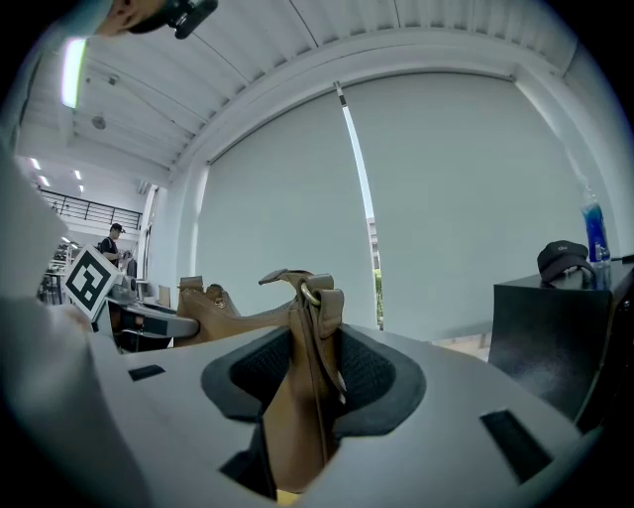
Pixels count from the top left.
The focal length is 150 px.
Compare the depth of the spot at pixel <366, 203> and the spot at pixel <222, 240>. Which is farther? Reply in plain English.
Answer: When the spot at pixel <366, 203> and the spot at pixel <222, 240> are compared by camera distance, the farther is the spot at pixel <222, 240>.
Let me know the depth of the spot at pixel <406, 292>. Reply in plain English.
Answer: In this image, the depth of the spot at pixel <406, 292> is roughly 58.8 centimeters.
Which object, the spot at pixel <414, 335> or the spot at pixel <277, 285>, has more distance to the camera? Reply in plain English.
Answer: Measured from the camera, the farther of the spot at pixel <414, 335> and the spot at pixel <277, 285> is the spot at pixel <277, 285>.
Between the spot at pixel <279, 262> and the spot at pixel <184, 275>, how much farther out is the latter? Reply in plain English.
Answer: Measured from the camera, the spot at pixel <184, 275> sits behind the spot at pixel <279, 262> by 38.2 centimeters.
